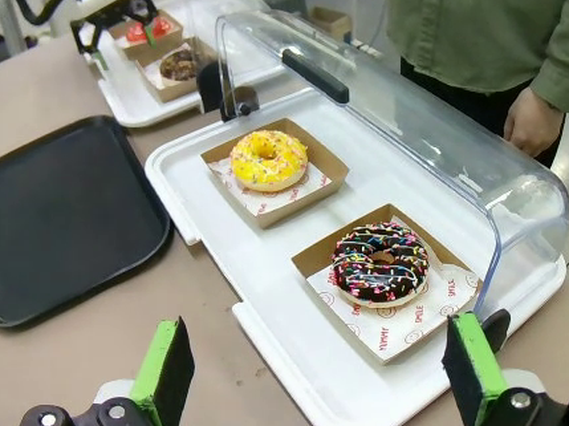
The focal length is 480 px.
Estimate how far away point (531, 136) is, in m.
0.570
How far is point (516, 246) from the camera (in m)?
0.342
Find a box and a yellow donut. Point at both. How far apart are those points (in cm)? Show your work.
Box: pixel (387, 331), depth ≈ 42.5 cm
Yellow donut: pixel (269, 159), depth ≈ 57.3 cm
Gap in the image plane ≈ 20.8 cm
Depth gap = 57.3 - 42.5 = 14.8 cm
Distance = √(gap in the image plane² + depth gap²) = √(20.8² + 14.8²) = 25.5 cm
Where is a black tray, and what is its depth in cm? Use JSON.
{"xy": [69, 215], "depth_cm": 54.6}
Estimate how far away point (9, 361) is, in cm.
38.6
